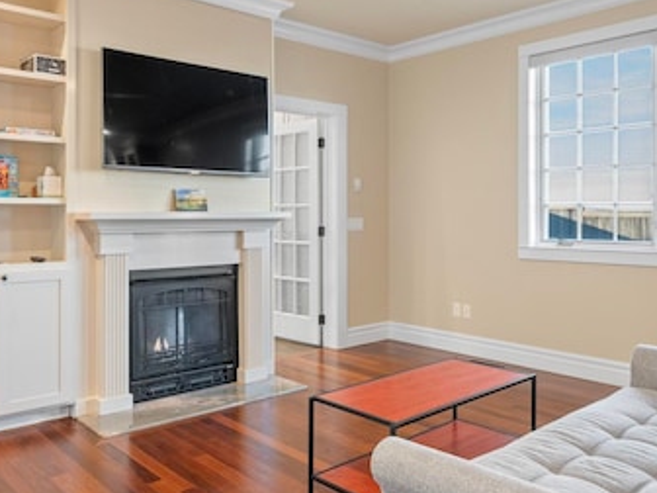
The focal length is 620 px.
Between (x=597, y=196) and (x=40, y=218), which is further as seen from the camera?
(x=597, y=196)

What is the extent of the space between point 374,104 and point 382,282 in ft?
5.35

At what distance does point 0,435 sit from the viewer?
3.25m

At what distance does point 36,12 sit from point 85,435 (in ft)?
7.64

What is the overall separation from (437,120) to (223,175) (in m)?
2.14

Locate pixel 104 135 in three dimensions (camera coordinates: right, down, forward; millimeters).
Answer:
(-1323, -653, 3567)

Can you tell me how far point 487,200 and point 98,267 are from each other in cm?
308

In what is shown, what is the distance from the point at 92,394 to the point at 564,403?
285 centimetres

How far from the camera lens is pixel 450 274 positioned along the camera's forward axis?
5.39 metres

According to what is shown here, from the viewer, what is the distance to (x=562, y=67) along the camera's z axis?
4743 millimetres

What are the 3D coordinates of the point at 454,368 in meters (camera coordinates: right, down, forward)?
(0.60, 0.58, 3.11)

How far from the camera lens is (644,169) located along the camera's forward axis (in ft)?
14.3

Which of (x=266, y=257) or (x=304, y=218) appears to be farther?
(x=304, y=218)

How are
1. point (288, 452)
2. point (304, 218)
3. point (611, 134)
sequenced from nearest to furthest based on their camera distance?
point (288, 452) < point (611, 134) < point (304, 218)

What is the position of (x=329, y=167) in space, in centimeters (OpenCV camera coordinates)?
(0, -70, 544)

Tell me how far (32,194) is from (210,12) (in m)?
1.67

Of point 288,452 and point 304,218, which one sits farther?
point 304,218

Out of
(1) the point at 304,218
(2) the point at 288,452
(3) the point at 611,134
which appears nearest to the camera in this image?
(2) the point at 288,452

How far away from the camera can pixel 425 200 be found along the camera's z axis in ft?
18.2

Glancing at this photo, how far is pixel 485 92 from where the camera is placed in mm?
5069

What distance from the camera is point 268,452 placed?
313 cm

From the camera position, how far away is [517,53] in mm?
4870

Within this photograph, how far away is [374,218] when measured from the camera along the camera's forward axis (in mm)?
5725
